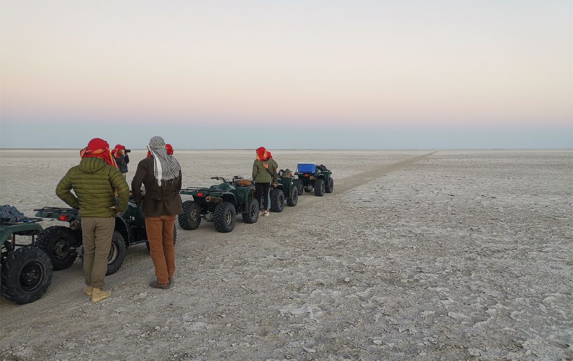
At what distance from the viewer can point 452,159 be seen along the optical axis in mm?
50500

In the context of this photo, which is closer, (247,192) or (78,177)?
(78,177)

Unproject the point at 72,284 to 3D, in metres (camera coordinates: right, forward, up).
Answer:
(-2.74, 5.20, -1.34)

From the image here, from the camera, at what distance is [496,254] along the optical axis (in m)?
6.70

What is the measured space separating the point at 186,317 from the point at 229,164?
35.7 meters

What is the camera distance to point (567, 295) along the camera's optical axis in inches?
193

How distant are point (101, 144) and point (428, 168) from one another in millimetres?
29695

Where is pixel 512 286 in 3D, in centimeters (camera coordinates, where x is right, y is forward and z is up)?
(291, 521, -137)

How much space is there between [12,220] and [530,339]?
5.66 metres

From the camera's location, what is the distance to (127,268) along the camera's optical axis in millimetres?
5938

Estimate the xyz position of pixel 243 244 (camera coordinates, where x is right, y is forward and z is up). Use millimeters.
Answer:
(-787, 7367, -1171)

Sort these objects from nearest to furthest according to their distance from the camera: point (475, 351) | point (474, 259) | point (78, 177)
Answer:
point (475, 351) → point (78, 177) → point (474, 259)

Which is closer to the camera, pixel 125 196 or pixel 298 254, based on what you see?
pixel 125 196

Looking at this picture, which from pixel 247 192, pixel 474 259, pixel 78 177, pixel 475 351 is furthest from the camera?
pixel 247 192

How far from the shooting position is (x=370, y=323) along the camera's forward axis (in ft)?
13.7

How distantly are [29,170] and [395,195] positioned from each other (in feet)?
80.8

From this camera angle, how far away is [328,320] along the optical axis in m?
4.23

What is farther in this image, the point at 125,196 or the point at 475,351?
the point at 125,196

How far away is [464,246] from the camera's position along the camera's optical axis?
23.7 ft

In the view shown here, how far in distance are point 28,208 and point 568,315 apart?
12.0 m

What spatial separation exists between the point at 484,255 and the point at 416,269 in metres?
1.55

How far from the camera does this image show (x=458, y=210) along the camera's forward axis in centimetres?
1127

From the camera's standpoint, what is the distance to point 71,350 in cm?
360
